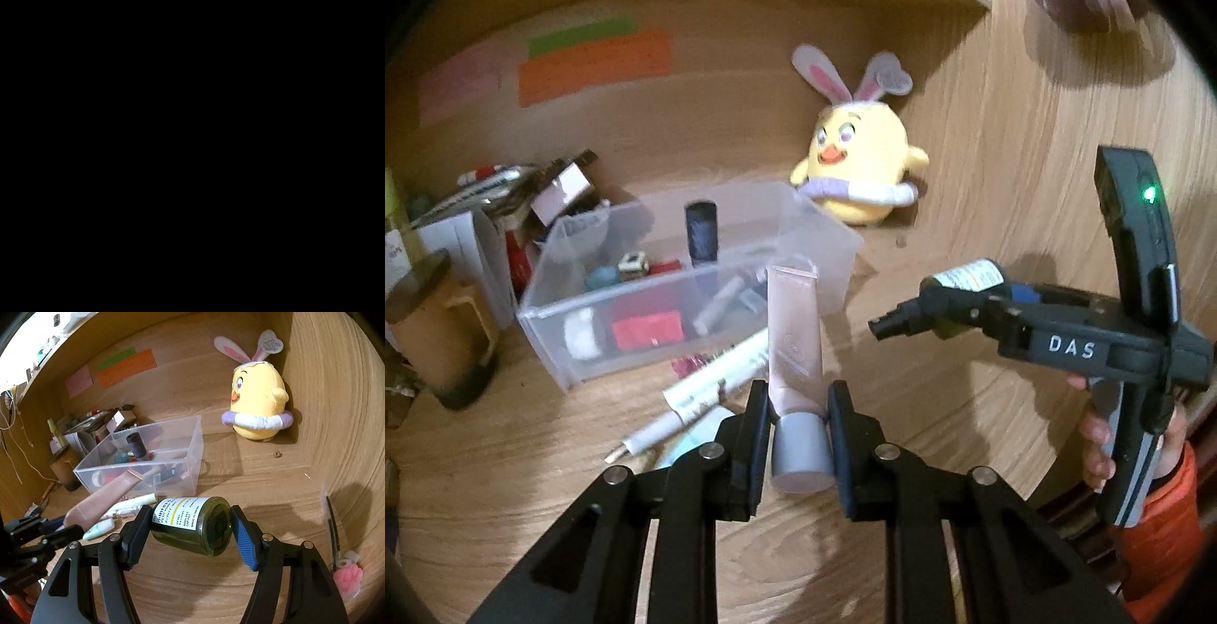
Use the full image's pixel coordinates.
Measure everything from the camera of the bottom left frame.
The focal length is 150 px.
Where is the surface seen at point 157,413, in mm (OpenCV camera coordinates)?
(-102, -179, 432)

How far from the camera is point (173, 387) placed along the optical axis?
1.230 ft

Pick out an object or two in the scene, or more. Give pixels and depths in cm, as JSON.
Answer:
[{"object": "yellow plush chick", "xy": [257, 408], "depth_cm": 23.4}, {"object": "wooden desk", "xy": [241, 480], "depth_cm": 23.5}, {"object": "pale green tube", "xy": [100, 529], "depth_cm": 19.6}, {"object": "dark green pump bottle", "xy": [193, 525], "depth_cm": 8.5}]

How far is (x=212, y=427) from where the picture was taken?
0.415m

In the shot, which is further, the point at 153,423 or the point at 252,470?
the point at 153,423

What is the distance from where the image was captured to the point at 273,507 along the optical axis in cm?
18.0

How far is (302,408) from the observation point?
21.1cm

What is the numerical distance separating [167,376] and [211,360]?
0.132 meters

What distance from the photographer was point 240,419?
247 mm

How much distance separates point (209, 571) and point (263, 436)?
0.261 metres

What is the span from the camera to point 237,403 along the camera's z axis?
0.868 feet

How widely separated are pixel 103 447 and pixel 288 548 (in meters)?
0.402

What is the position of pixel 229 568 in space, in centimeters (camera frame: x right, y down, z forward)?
(4.3, 10.8, 13.4)

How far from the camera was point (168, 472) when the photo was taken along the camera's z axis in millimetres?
207

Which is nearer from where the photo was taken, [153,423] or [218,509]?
[218,509]

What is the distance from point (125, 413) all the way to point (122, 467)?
0.258 meters

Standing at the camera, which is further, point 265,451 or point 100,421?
point 100,421

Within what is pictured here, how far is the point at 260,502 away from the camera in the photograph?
192mm
